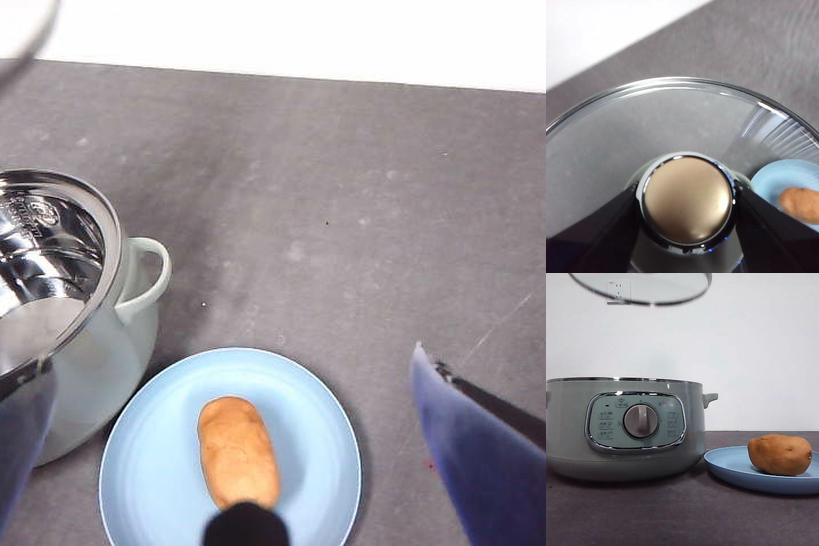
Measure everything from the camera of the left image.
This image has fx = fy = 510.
[request] After going 5.9 in forward, am I still short of the plate near x=318, y=420? Reply YES or NO.
[reply] YES
[request] The plate near x=318, y=420 — how much sideways and how much up or down to line up, in inches? Roughly is fine.
[reply] right: 3 in, down: 8 in
[request] I want to know the distance between the gripper fingertips and the potato near x=238, y=452. Answer in inches. Roughly is fine.
[reply] 10 in
